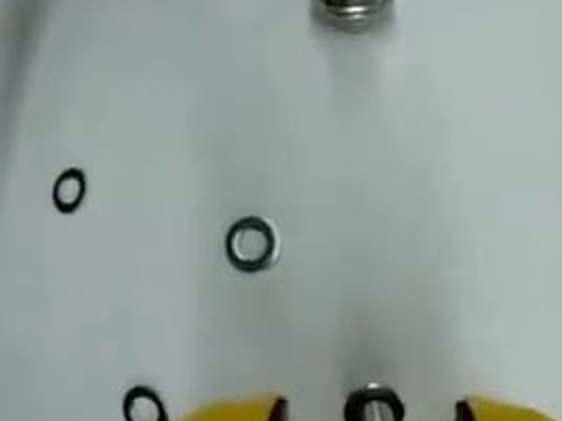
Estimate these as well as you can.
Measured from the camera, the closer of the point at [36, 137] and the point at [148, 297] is the point at [148, 297].
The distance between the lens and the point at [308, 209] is 15.6 cm.
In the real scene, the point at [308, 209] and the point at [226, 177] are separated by 3.3 cm, point to point.
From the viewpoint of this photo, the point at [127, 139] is 17.6 cm away.
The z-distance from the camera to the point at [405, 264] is 14.5 cm.
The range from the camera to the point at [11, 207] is 18.2 cm.
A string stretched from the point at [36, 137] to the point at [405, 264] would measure 17.2 cm.
